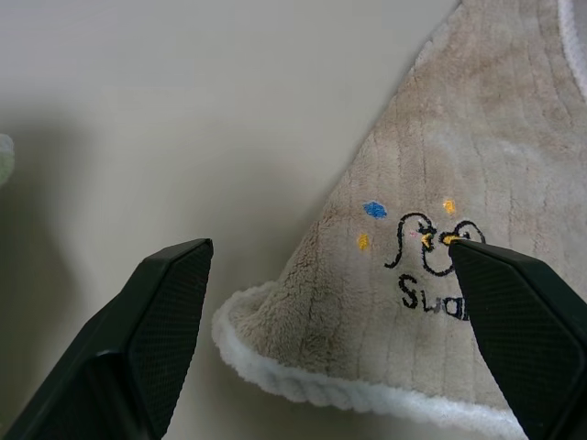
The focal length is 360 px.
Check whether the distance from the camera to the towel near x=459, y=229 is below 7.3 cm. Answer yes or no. no
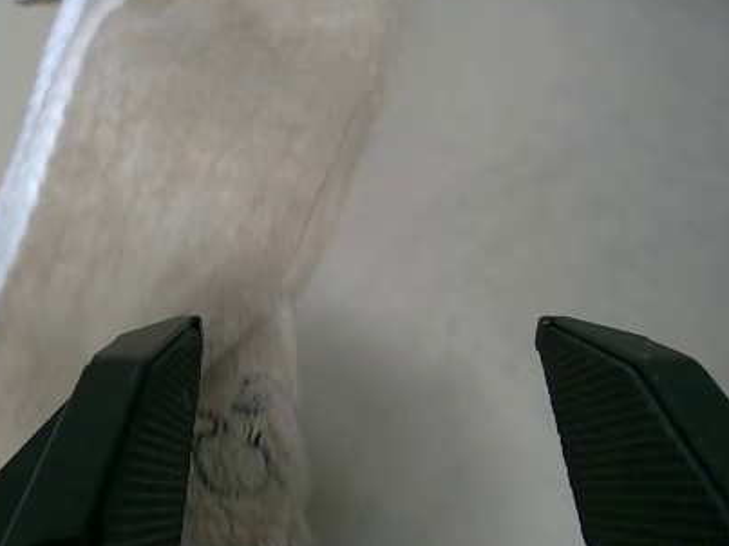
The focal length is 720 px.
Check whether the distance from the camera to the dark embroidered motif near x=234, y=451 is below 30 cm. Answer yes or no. yes
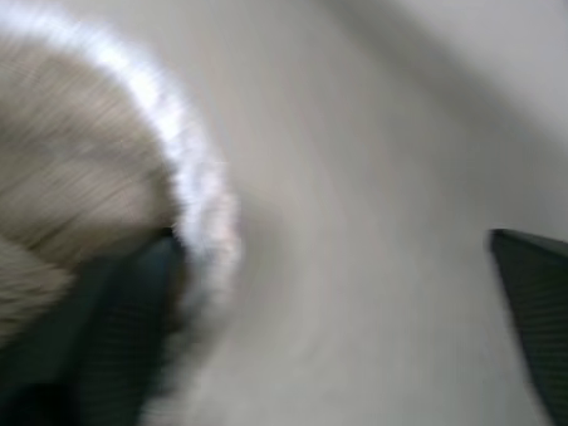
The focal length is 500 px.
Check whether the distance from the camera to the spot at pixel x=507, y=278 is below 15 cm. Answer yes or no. yes
